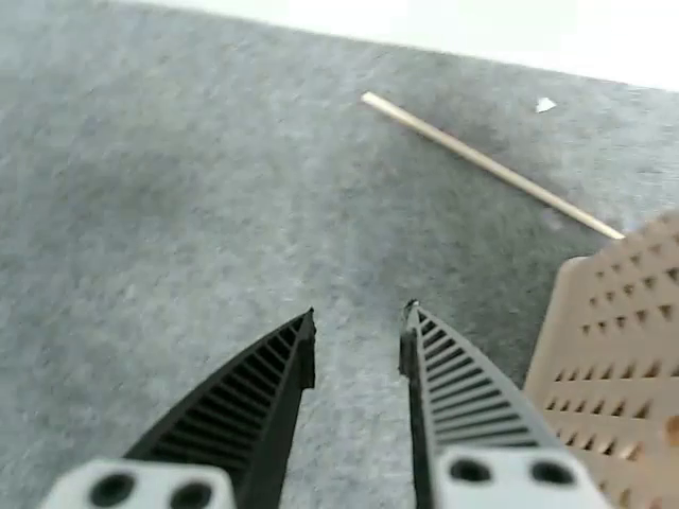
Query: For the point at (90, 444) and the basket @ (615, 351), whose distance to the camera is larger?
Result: the point at (90, 444)
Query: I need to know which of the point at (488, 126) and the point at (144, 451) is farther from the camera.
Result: the point at (488, 126)
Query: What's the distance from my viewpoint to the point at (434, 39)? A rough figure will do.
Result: around 13 inches
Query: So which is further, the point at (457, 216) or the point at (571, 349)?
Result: the point at (457, 216)
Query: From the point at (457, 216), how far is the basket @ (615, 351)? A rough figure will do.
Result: around 5 inches
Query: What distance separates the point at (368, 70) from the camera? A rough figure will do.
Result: around 13 inches
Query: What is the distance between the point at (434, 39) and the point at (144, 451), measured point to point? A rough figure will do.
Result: around 13 inches
